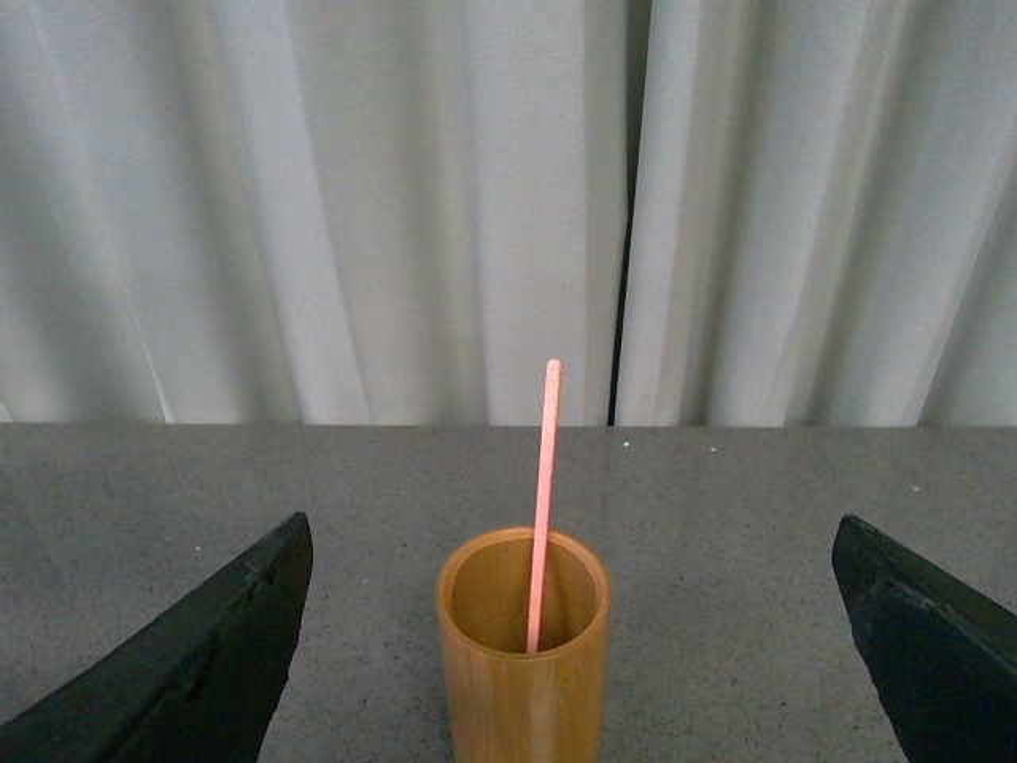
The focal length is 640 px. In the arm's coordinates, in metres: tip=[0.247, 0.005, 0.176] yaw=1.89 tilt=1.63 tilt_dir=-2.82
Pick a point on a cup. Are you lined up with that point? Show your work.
Cup: pixel (520, 706)
Where the gripper would land if lowered vertically: below the picture
Gap right in the picture ≈ -0.008 m
Gap up in the picture ≈ 0.100 m
Picture right, in the arm's axes = (cos(yaw), sin(yaw)) = (cos(1.89), sin(1.89)) = (-0.314, 0.949)
Picture up, in the arm's axes = (-sin(yaw), cos(yaw)) = (-0.949, -0.314)
Move = gap right × picture right + gap up × picture up = -0.008 × (-0.314, 0.949) + 0.100 × (-0.949, -0.314) = (-0.092, -0.039) m
Goal = tip + move = (0.247, 0.005) + (-0.092, -0.039) = (0.155, -0.034) m
Length of the move = √((-0.092)² + (-0.039)²) = 0.100 m
Lined up (within 0.02 m)? 0.100 ≥ 0.02, so no
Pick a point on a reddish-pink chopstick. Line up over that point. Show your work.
Reddish-pink chopstick: pixel (552, 382)
Where the gripper would land if lowered vertically: below the picture
Gap right in the picture ≈ 0.011 m
Gap up in the picture ≈ 0.198 m
Picture right, in the arm's axes = (cos(yaw), sin(yaw)) = (cos(1.89), sin(1.89)) = (-0.314, 0.949)
Picture up, in the arm's axes = (-sin(yaw), cos(yaw)) = (-0.949, -0.314)
Move = gap right × picture right + gap up × picture up = 0.011 × (-0.314, 0.949) + 0.198 × (-0.949, -0.314) = (-0.191, -0.052) m
Goal = tip + move = (0.247, 0.005) + (-0.191, -0.052) = (0.056, -0.047) m
Length of the move = √((-0.191)² + (-0.052)²) = 0.198 m
Lined up before the move (within 0.02 m)? 0.198 ≥ 0.02, so no
